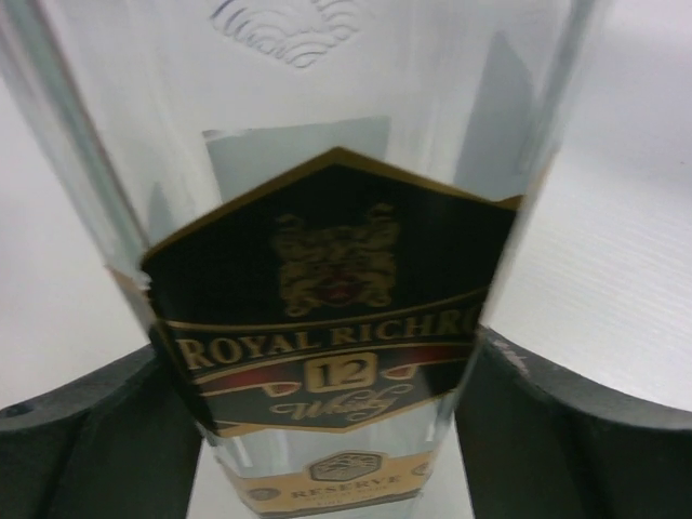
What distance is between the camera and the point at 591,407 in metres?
0.074

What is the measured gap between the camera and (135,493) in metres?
0.085

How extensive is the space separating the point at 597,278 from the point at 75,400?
0.689ft

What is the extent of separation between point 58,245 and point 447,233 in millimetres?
279

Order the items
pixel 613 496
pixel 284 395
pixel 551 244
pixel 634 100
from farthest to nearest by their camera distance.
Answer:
1. pixel 634 100
2. pixel 551 244
3. pixel 284 395
4. pixel 613 496

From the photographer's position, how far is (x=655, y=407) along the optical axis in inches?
3.07

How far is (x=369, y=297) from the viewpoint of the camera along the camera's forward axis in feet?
0.221

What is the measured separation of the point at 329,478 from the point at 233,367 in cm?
6.0

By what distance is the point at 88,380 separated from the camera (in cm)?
8.8

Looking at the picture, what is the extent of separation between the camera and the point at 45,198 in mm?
287

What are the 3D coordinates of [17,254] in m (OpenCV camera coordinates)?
(-0.197, -0.003, 0.274)

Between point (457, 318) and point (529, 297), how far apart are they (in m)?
0.154

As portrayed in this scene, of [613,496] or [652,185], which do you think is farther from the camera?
[652,185]

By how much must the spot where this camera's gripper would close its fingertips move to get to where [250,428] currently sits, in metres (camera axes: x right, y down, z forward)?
(-0.014, 0.014, -0.058)

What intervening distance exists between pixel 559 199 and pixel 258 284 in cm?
20.6

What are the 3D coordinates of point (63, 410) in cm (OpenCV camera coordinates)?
(-4.5, 2.4, 7.3)

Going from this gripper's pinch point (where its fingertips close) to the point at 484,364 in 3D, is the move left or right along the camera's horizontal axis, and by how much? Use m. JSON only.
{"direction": "right", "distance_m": 0.037}

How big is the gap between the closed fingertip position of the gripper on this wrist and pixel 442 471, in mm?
94

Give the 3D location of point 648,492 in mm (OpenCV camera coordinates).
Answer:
(37, 28, 57)

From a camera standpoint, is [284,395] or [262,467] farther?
[262,467]

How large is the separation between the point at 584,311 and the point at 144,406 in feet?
0.617

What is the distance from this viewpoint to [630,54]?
25.2cm

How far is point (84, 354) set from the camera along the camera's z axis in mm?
243

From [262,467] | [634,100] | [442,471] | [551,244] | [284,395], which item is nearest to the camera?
[284,395]

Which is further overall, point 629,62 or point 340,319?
point 629,62

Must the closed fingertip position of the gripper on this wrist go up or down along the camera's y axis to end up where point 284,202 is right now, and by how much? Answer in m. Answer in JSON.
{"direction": "up", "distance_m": 0.026}

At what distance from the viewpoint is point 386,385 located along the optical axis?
87 millimetres
